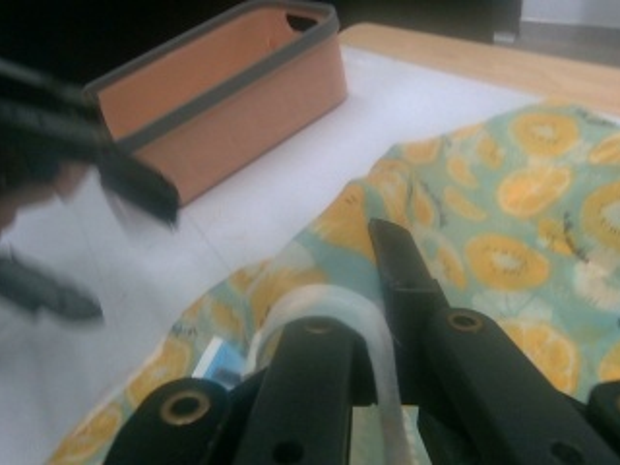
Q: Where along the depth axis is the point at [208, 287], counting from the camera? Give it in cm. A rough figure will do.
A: 33 centimeters.
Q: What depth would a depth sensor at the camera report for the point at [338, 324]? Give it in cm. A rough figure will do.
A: 7 centimeters.
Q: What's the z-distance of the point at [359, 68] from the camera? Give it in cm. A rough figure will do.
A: 50 centimeters.
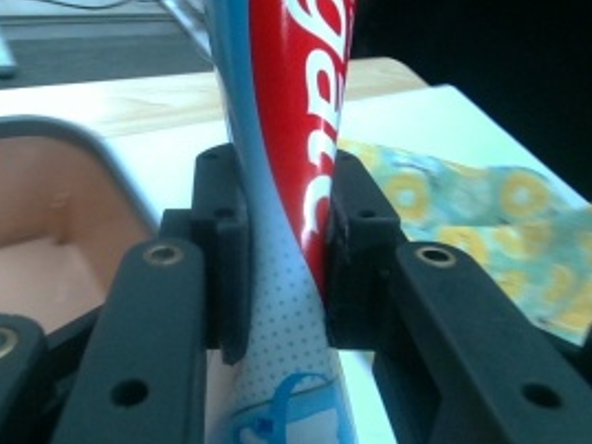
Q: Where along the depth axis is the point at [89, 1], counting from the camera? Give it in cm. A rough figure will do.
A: 166 centimeters.
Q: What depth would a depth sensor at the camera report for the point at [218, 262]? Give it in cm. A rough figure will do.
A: 8 centimeters.
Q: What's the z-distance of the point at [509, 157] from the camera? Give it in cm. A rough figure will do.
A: 63 centimeters.
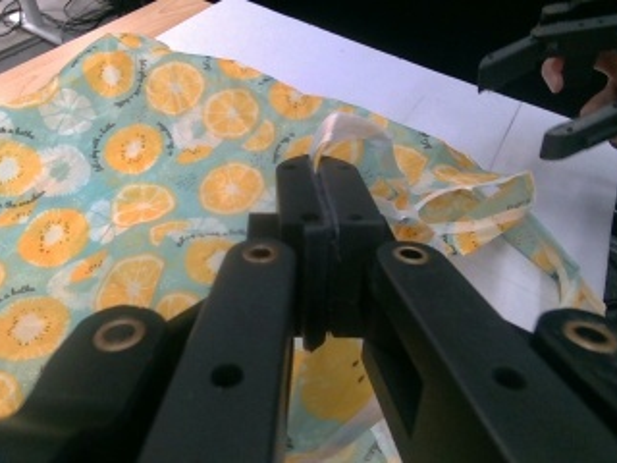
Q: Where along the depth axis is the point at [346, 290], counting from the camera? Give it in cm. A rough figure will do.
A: 10 centimeters.
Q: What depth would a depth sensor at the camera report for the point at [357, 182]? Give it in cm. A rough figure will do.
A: 12 centimeters.
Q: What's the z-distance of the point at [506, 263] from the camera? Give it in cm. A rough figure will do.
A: 33 centimeters.
